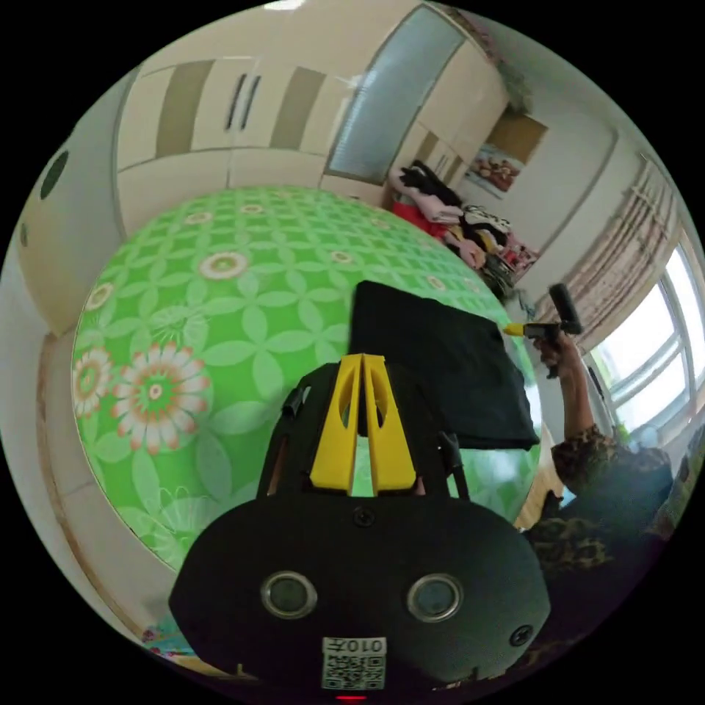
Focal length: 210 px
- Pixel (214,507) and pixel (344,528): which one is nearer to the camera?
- pixel (344,528)
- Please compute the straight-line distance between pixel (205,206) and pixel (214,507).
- 680 millimetres
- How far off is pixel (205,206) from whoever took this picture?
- 383 millimetres
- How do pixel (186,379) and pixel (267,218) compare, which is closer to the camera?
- pixel (186,379)
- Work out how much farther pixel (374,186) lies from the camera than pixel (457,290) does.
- 484 millimetres
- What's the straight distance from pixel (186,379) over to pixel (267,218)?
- 453 millimetres
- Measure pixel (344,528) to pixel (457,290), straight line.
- 677 millimetres
